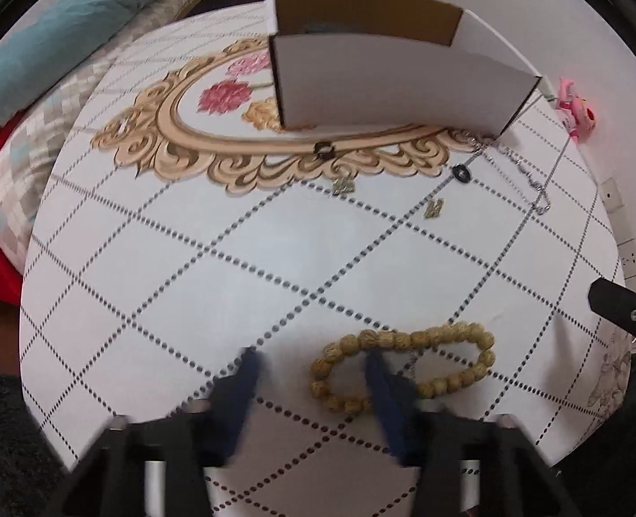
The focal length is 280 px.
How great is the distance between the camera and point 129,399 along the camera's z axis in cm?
11.0

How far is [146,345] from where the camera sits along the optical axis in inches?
4.77

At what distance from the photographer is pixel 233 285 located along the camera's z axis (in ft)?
0.434

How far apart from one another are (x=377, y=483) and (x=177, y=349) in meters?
0.124

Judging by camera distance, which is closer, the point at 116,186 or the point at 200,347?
the point at 200,347

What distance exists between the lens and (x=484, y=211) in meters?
0.150

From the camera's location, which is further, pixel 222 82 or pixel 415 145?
pixel 222 82

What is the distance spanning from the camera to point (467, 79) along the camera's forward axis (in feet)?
0.410

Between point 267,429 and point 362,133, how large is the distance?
17.9cm

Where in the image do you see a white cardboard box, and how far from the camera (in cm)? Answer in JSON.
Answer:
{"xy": [389, 90], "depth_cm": 14.0}

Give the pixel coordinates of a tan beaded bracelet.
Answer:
[402,365]

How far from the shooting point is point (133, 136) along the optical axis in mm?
169

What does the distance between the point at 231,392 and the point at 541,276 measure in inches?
7.44

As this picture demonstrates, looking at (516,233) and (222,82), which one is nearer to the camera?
(516,233)

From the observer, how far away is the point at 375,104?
15.2 cm

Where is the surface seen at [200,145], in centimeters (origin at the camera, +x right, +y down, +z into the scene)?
(-7.8, -7.8, 16.2)

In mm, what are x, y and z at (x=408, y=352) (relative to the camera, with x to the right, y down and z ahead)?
(44, 45, 123)

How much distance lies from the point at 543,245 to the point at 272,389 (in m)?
0.195

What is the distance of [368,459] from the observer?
0.106 metres
